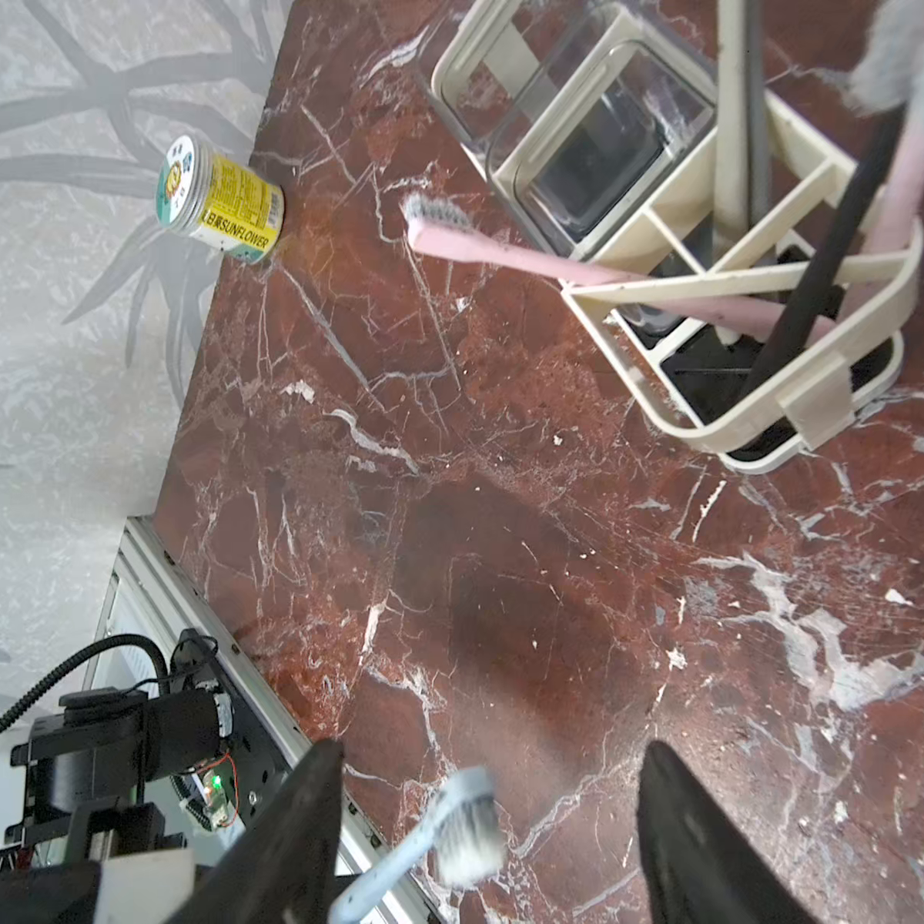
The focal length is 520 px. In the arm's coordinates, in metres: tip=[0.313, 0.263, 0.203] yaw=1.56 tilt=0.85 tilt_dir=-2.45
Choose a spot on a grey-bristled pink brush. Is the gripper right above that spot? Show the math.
Grey-bristled pink brush: pixel (908, 183)
Spot straight below the gripper: (728, 632)
Offset right in the image ≈ 0.071 m
Offset up in the image ≈ 0.107 m
Image right, in the arm's axes = (cos(yaw), sin(yaw)) = (cos(1.56), sin(1.56)) = (0.011, 1.000)
Image up, in the arm's axes = (-sin(yaw), cos(yaw)) = (-1.000, 0.011)
Move = offset right × image right + offset up × image up = 0.071 × (0.011, 1.000) + 0.107 × (-1.000, 0.011) = (-0.106, 0.072) m
New position = tip + move = (0.313, 0.263) + (-0.106, 0.072) = (0.207, 0.335) m
Distance to move = √((-0.106)² + 0.072²) = 0.128 m
Lined up (within 0.02 m)? 0.128 ≥ 0.02, so no
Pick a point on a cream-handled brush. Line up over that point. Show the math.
Cream-handled brush: pixel (735, 119)
Spot straight below the gripper: (728, 632)
Offset right in the image ≈ 0.037 m
Offset up in the image ≈ 0.149 m
Image right, in the arm's axes = (cos(yaw), sin(yaw)) = (cos(1.56), sin(1.56)) = (0.011, 1.000)
Image up, in the arm's axes = (-sin(yaw), cos(yaw)) = (-1.000, 0.011)
Move = offset right × image right + offset up × image up = 0.037 × (0.011, 1.000) + 0.149 × (-1.000, 0.011) = (-0.149, 0.039) m
New position = tip + move = (0.313, 0.263) + (-0.149, 0.039) = (0.164, 0.302) m
Distance to move = √((-0.149)² + 0.039²) = 0.154 m
Lined up before the move (within 0.02 m)? 0.154 ≥ 0.02, so no
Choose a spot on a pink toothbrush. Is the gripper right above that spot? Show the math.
Pink toothbrush: pixel (467, 242)
Spot straight below the gripper: (728, 632)
Offset right in the image ≈ -0.035 m
Offset up in the image ≈ 0.125 m
Image right, in the arm's axes = (cos(yaw), sin(yaw)) = (cos(1.56), sin(1.56)) = (0.011, 1.000)
Image up, in the arm's axes = (-sin(yaw), cos(yaw)) = (-1.000, 0.011)
Move = offset right × image right + offset up × image up = -0.035 × (0.011, 1.000) + 0.125 × (-1.000, 0.011) = (-0.125, -0.034) m
New position = tip + move = (0.313, 0.263) + (-0.125, -0.034) = (0.188, 0.229) m
Distance to move = √((-0.125)² + (-0.034)²) = 0.130 m
Lined up (within 0.02 m)? 0.130 ≥ 0.02, so no
